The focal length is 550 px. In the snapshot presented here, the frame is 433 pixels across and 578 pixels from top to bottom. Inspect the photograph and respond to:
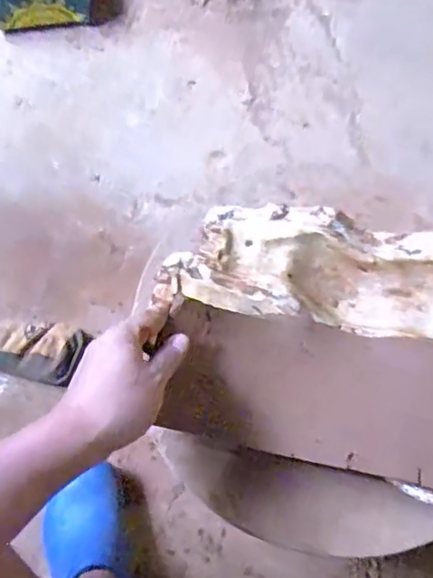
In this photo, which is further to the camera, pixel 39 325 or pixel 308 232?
pixel 39 325

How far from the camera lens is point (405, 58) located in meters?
1.106

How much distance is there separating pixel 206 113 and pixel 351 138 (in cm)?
24.8

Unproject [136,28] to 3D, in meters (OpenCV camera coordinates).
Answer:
(-0.155, -0.485, 1.064)

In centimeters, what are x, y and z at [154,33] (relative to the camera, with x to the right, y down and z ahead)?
(-12.1, -47.2, 106.2)

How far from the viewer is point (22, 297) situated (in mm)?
801

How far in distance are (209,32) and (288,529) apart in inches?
35.35

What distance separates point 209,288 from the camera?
20.69 inches

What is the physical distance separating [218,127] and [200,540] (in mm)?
668

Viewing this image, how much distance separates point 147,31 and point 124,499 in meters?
0.839

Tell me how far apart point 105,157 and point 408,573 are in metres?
0.759

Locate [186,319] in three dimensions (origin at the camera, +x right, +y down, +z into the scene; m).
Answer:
(-0.028, 0.028, 0.486)

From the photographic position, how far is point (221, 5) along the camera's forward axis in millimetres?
1083

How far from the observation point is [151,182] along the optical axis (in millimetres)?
929

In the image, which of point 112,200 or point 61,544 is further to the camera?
point 112,200

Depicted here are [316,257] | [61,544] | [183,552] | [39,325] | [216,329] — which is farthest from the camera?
[39,325]

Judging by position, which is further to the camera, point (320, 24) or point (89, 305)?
point (320, 24)

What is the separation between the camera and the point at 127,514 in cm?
70.8

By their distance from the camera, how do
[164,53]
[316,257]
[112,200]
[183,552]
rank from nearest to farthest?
[316,257] < [183,552] < [112,200] < [164,53]

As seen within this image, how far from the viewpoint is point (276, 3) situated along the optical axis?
1088 millimetres

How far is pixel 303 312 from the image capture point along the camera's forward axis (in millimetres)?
514

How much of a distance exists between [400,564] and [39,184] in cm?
75.4

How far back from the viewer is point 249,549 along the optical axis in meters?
0.728
